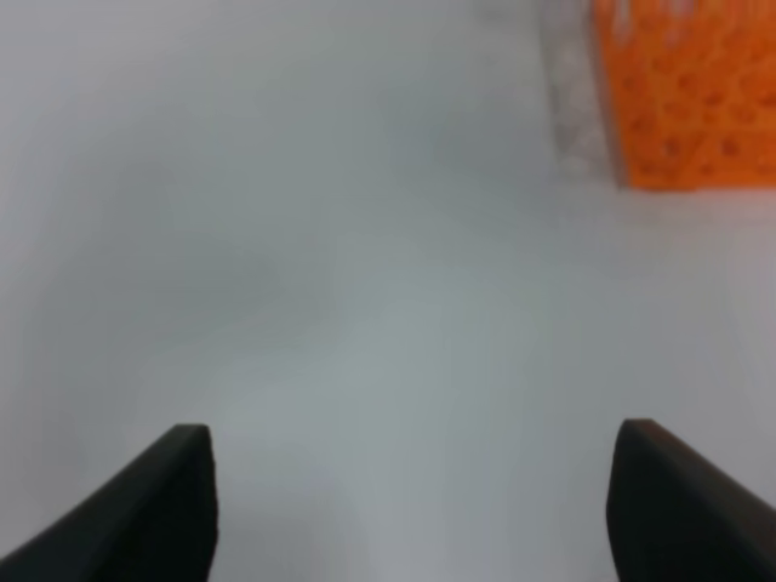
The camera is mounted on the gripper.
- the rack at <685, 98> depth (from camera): 42.6 centimeters.
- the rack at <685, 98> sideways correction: Right by 16.6 centimeters.
